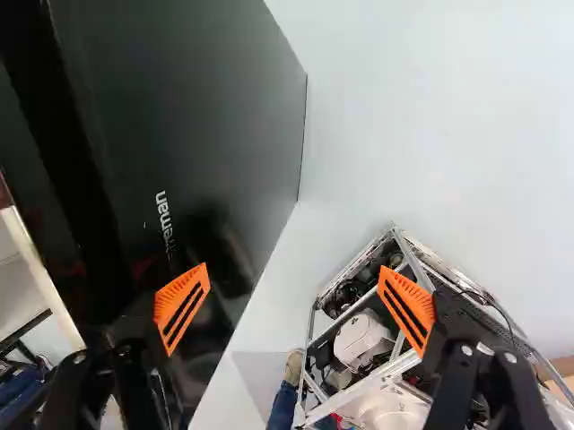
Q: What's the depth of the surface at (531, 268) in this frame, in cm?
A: about 81.6 centimeters
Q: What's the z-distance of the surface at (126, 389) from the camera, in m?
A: about 0.084 meters
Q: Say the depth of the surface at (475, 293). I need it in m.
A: about 0.820 meters
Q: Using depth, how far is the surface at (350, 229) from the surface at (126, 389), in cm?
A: about 87.4 centimeters
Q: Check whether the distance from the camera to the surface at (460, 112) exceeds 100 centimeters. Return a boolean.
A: false
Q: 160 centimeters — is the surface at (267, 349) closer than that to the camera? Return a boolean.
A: true
